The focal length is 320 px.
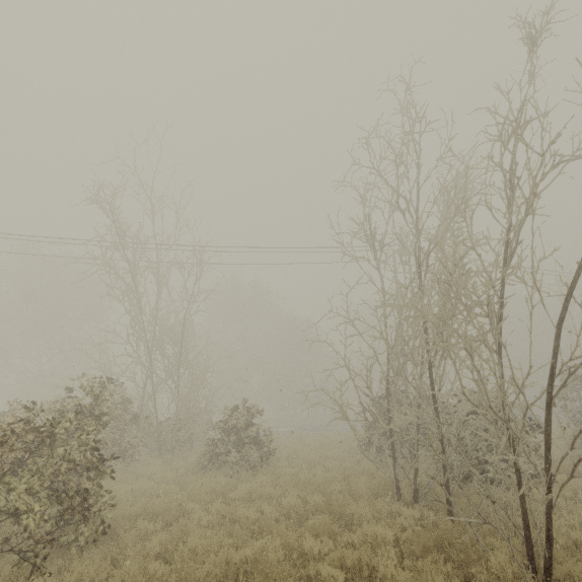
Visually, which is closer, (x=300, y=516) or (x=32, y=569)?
(x=32, y=569)

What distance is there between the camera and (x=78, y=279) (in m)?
34.1

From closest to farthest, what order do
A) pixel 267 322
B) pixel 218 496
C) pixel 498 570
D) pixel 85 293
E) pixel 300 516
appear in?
pixel 498 570 → pixel 300 516 → pixel 218 496 → pixel 85 293 → pixel 267 322

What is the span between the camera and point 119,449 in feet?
41.5

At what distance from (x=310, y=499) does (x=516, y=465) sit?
5.29 metres

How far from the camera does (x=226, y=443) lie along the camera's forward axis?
492 inches

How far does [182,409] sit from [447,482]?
1449 centimetres

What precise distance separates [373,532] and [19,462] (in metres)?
6.88

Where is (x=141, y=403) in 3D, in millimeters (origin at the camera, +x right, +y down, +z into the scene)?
(-7037, 5369, 15530)

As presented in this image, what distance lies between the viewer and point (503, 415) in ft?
17.9

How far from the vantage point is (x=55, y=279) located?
32416 millimetres

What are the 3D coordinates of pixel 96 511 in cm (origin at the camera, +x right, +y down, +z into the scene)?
(-413, 474, 699)

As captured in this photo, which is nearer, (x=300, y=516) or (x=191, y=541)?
(x=191, y=541)

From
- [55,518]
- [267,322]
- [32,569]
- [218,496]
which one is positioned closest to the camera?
[32,569]

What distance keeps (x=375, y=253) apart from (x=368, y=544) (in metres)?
7.13

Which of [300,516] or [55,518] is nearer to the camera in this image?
[55,518]

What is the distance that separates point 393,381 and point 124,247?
12971 mm

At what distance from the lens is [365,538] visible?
6375 mm

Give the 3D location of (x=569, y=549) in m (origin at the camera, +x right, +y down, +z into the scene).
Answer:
(5.59, 5.19, 6.15)

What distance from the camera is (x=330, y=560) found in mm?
5448
